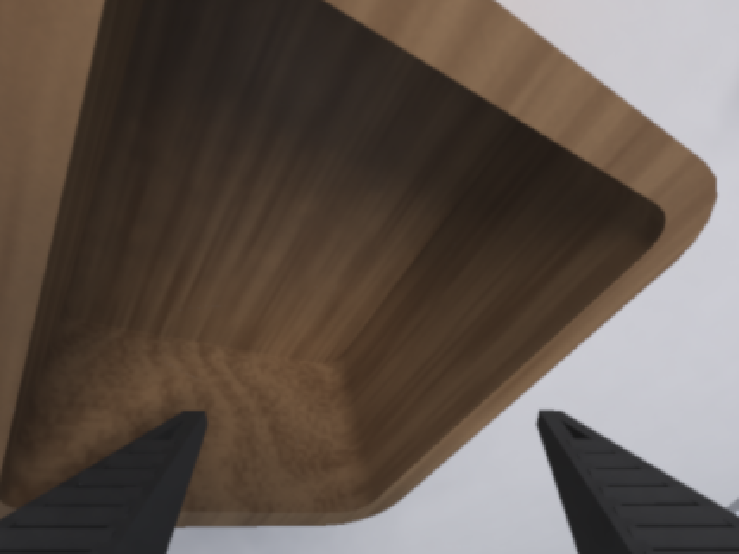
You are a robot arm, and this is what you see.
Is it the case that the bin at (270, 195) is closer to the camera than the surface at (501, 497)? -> Yes
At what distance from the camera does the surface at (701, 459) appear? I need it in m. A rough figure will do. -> 0.33m
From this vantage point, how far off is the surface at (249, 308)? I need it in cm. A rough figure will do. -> 13cm
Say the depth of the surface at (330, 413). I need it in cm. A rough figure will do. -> 14cm
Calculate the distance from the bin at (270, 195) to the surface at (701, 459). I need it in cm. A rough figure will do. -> 37cm
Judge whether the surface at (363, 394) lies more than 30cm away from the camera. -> No
